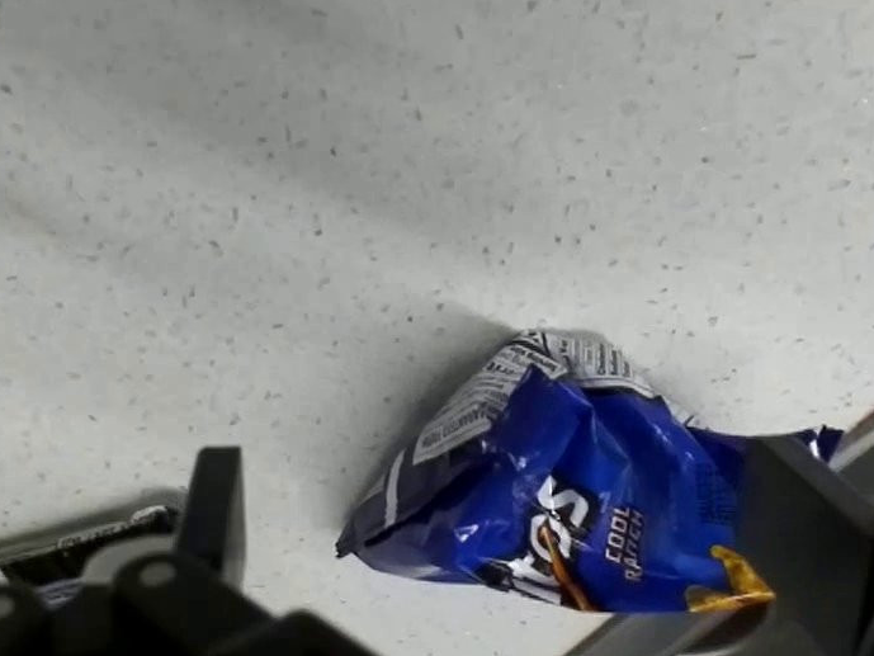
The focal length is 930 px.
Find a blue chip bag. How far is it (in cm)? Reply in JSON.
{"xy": [554, 496], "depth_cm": 27.8}
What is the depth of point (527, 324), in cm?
28.0
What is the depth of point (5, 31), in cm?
21.6
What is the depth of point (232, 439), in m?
0.309
